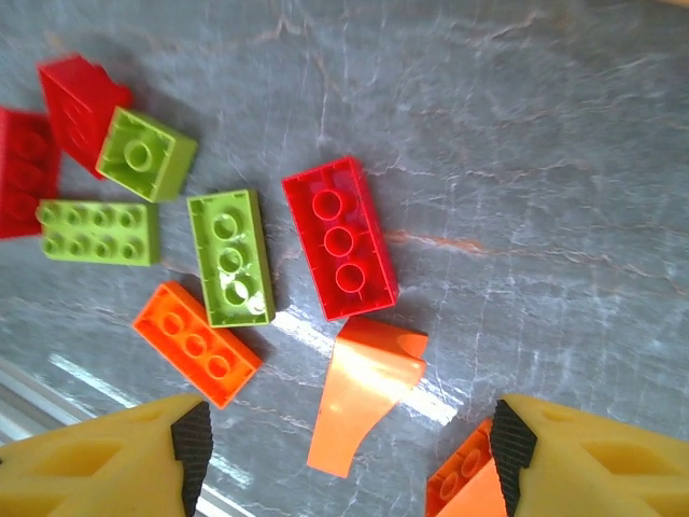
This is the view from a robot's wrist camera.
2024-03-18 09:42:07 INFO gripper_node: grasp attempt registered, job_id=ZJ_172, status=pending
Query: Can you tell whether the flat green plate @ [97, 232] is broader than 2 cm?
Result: Yes.
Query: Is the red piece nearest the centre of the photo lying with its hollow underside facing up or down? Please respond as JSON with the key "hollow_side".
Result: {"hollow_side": "up"}
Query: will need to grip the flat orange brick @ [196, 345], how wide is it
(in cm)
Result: 2.7
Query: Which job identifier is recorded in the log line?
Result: ZJ_172
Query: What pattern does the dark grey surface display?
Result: The surface displays a marbled, stone-like pattern with irregular veins.
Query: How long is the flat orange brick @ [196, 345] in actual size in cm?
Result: 6.4
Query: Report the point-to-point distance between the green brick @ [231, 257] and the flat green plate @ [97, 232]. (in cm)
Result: 7.5
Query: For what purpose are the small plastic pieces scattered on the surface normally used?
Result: They are normally used as toy building pieces that interlock to form structures.
